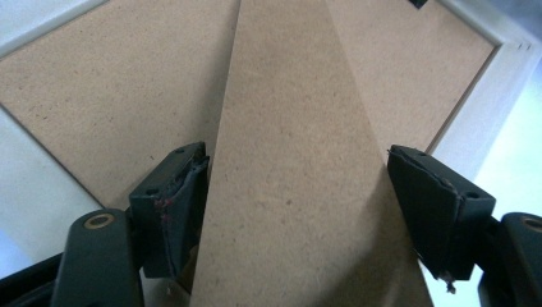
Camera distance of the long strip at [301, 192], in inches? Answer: 3.2 inches
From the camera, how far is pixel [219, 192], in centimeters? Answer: 8.0 centimeters
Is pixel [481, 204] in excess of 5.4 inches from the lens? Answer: no
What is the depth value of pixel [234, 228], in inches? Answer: 2.9 inches
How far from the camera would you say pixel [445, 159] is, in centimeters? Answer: 12.9 centimeters
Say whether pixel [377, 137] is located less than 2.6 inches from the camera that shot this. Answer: no
